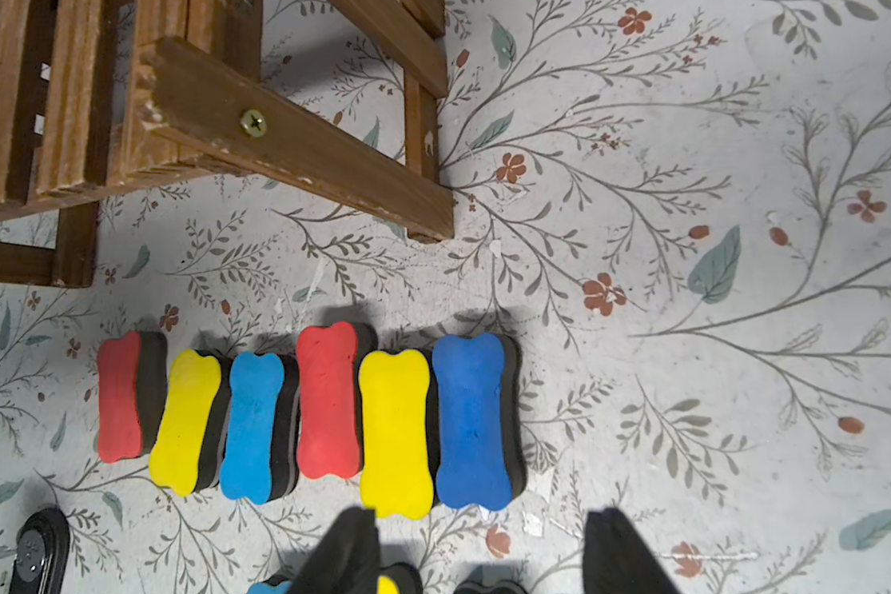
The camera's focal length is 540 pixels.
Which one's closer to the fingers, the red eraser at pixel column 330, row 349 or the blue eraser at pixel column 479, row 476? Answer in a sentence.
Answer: Between the red eraser at pixel column 330, row 349 and the blue eraser at pixel column 479, row 476, the end effector is closest to the blue eraser.
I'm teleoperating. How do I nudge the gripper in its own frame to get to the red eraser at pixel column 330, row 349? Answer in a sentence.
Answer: Shift 8.1 centimetres to the left, 8.8 centimetres down and 15.9 centimetres forward.
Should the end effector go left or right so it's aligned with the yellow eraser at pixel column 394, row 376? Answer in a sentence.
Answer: With respect to the fingers, the yellow eraser at pixel column 394, row 376 is located on the left.
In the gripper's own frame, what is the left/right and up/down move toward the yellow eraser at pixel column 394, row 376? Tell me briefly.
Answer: Move 4.6 centimetres to the left and 8.8 centimetres down.
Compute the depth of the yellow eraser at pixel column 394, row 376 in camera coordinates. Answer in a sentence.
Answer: Relative to the camera, the yellow eraser at pixel column 394, row 376 sits at a depth of 26.1 centimetres.
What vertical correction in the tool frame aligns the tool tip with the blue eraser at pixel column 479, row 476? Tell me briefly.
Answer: Move 10.8 centimetres down.
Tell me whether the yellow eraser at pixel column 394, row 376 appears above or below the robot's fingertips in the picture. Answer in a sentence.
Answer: In the picture, the yellow eraser at pixel column 394, row 376 is above the robot's fingertips.
